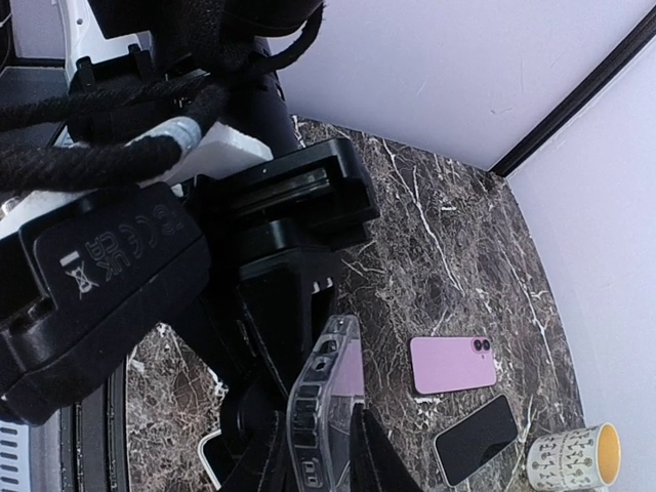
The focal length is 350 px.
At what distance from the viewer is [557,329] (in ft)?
1.762

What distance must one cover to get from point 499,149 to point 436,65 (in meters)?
0.308

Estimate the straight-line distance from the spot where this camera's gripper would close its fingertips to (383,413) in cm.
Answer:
28.3

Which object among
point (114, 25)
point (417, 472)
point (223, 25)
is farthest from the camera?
point (417, 472)

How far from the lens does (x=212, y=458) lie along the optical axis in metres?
0.245

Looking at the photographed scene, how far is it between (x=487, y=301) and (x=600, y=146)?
0.418 m

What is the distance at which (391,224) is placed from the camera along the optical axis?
1.568ft

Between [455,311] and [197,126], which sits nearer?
[197,126]

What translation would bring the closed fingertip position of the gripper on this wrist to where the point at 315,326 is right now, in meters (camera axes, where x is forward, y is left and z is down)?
(0.030, 0.002, -0.023)

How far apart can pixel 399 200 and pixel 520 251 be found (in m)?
0.288

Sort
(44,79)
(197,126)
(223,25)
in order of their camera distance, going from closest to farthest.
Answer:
(197,126) → (223,25) → (44,79)

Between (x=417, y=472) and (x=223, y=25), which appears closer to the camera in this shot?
(x=223, y=25)

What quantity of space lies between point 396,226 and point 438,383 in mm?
220

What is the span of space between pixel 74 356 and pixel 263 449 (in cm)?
5.1

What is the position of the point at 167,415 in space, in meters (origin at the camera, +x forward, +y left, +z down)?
(0.259, 0.129, 0.145)

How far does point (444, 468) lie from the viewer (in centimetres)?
32.3

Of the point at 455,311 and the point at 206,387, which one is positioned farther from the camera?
the point at 455,311

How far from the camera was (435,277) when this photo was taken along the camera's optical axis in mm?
465

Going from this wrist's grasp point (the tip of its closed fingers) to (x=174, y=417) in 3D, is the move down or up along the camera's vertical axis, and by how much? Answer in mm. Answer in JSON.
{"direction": "down", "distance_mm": 95}

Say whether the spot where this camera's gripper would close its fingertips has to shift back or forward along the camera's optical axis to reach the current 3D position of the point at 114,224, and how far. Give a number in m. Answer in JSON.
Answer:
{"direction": "back", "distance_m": 0.046}

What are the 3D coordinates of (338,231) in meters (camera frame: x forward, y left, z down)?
(0.125, -0.007, -0.006)

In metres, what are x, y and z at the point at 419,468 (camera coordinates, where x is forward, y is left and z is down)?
(0.320, -0.111, 0.242)

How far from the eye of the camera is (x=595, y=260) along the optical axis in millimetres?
530

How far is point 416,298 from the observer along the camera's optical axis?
0.433 metres

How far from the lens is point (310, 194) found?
0.338ft

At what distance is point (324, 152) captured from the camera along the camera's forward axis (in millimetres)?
97

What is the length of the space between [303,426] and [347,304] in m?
0.313
